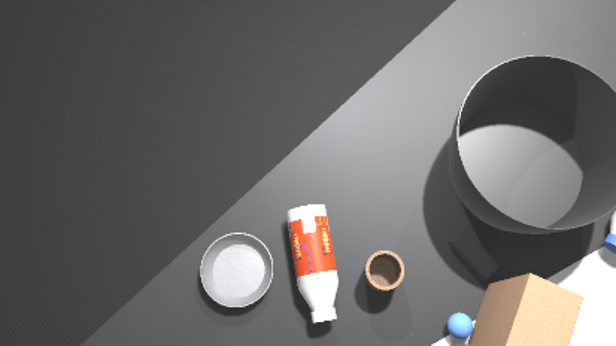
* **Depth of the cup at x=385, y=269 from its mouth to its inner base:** 2 inches
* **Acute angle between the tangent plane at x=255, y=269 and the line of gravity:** 89°
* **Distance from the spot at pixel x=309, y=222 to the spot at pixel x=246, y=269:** 4 inches
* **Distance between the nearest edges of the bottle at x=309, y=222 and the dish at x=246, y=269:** 1 inch
